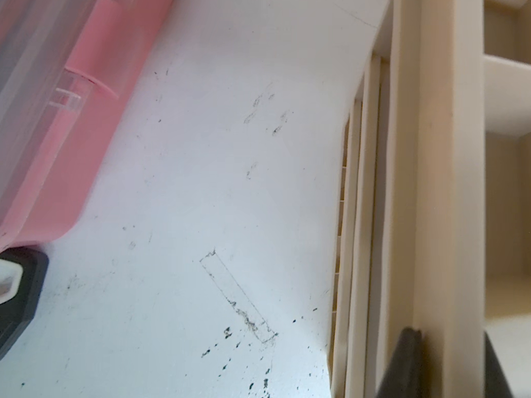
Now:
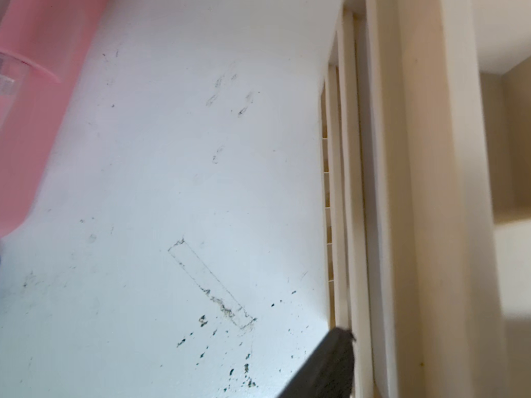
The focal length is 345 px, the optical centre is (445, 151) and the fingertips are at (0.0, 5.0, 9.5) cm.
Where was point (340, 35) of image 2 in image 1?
[367, 73]
